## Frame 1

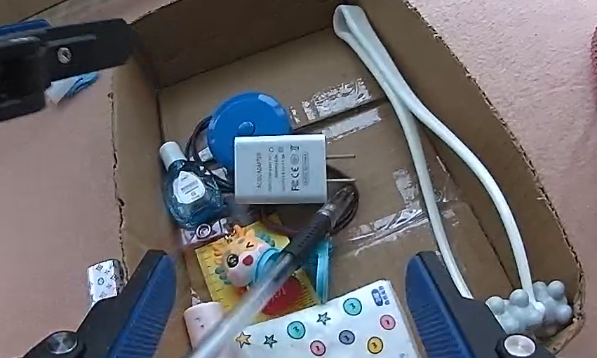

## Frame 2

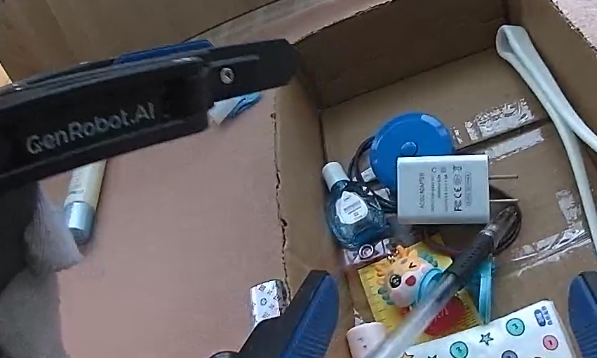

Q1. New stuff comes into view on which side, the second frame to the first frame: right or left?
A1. Right

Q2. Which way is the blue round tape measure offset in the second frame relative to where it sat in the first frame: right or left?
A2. Right

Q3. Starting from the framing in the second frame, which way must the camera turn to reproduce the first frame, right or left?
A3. Right

